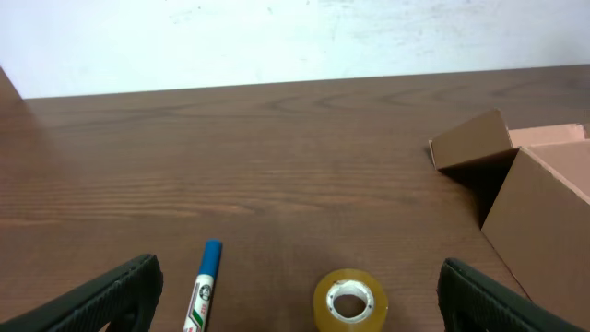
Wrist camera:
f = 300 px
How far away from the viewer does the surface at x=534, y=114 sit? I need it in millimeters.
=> 454
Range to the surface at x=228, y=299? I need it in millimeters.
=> 253
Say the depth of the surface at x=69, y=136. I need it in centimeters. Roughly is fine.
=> 49
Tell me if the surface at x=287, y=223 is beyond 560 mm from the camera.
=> no
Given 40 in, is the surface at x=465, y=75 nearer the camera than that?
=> yes
